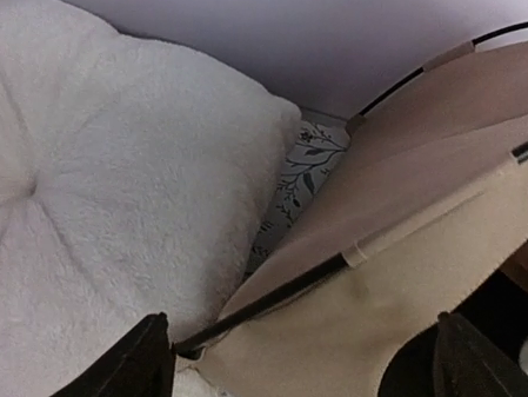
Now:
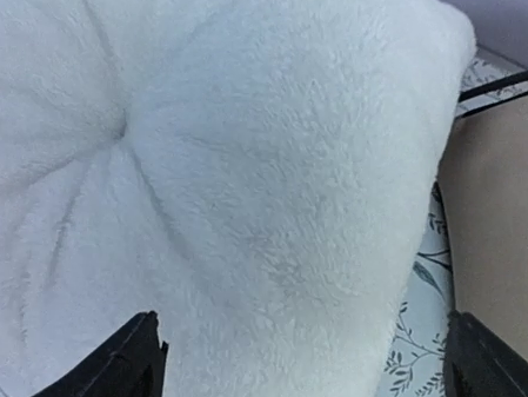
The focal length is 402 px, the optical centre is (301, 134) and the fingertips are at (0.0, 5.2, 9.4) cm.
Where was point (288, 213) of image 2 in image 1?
[145, 244]
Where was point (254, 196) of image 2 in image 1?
[124, 232]
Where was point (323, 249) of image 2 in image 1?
[167, 267]
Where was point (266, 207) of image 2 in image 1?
[131, 240]
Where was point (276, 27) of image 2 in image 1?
[141, 122]
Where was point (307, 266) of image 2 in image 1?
[157, 278]
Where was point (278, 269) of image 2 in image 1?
[138, 279]
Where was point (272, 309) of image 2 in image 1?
[137, 304]
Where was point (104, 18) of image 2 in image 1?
[21, 105]
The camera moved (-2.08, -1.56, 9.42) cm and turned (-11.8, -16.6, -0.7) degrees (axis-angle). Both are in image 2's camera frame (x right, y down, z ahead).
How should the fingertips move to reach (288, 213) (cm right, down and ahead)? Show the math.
Same point in image 1: (145, 244)
Lens distortion: too large to triangulate
Depth ≈ 16.1 cm
Right of the camera = (x - centre x) * depth / focal length = (288 - 301) * 16.1 / 402 = -0.5 cm
Down from the camera = (y - centre y) * depth / focal length = (213 - 134) * 16.1 / 402 = 3.2 cm
From the fingertips = (right, down, depth) - fingertips = (-0.5, 3.2, 16.1) - (0.0, 5.2, 9.4) = (-0.5, -2.0, 6.7) cm
Between the fingers? no
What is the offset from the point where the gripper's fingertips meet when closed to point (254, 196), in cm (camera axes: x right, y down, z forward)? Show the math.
Same point in image 1: (124, 232)
Lens distortion: too large to triangulate
Depth ≈ 16.6 cm
Right of the camera = (x - centre x) * depth / focal length = (254 - 301) * 16.6 / 402 = -1.9 cm
Down from the camera = (y - centre y) * depth / focal length = (196 - 134) * 16.6 / 402 = 2.6 cm
From the fingertips = (right, down, depth) - fingertips = (-1.9, 2.6, 16.6) - (0.0, 5.2, 9.4) = (-1.9, -2.6, 7.2) cm
Between the fingers? no
